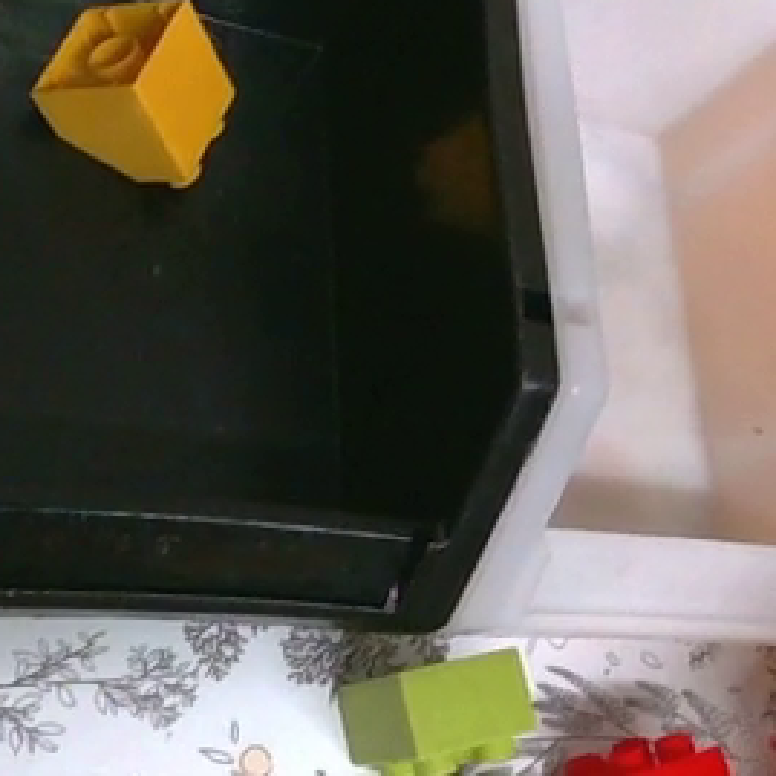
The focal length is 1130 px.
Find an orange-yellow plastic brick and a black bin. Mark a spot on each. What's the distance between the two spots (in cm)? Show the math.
Orange-yellow plastic brick: at (134, 87), depth ≈ 25.5 cm
Black bin: at (255, 390), depth ≈ 27.9 cm
Gap in the image plane ≈ 7.2 cm
Depth gap = 27.9 − 25.5 = 2.4 cm
Total distance = √(gap in the image plane² + depth gap²) = √(7.2² + 2.4²) = 7.6 cm
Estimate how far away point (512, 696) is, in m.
0.250
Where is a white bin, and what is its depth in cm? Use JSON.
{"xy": [754, 439], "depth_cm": 32.7}
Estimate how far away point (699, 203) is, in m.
0.351
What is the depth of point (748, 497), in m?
0.328
